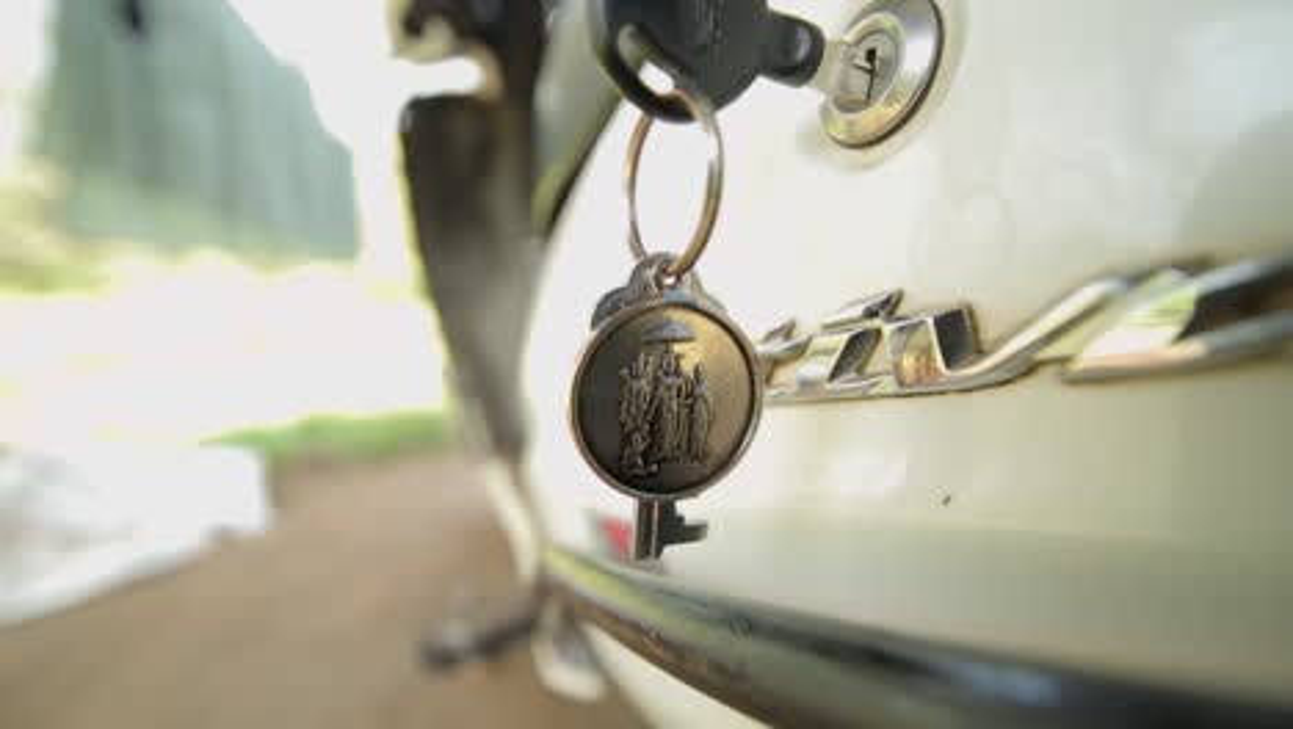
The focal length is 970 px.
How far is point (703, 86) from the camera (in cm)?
16.2
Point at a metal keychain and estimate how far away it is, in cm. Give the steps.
Pixel: (664, 368)
Opposite edges: (658, 556), (681, 86)
Size in pixels = sqrt((681 - 658)^2 + (556 - 86)^2) = 471 px
Physical size ≈ 8.1 cm
Depth = focal length * physical size / size in pixels = 970 * 8.1 / 471 = 16.7 cm
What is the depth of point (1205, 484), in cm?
13.7
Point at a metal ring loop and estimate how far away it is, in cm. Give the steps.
Pixel: (711, 178)
Opposite edges: (675, 277), (686, 89)
Size in pixels = sqrt((686 - 675)^2 + (277 - 89)^2) = 188 px
Physical size ≈ 3.2 cm
Depth = focal length * physical size / size in pixels = 970 * 3.2 / 188 = 16.5 cm
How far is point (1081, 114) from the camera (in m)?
0.149
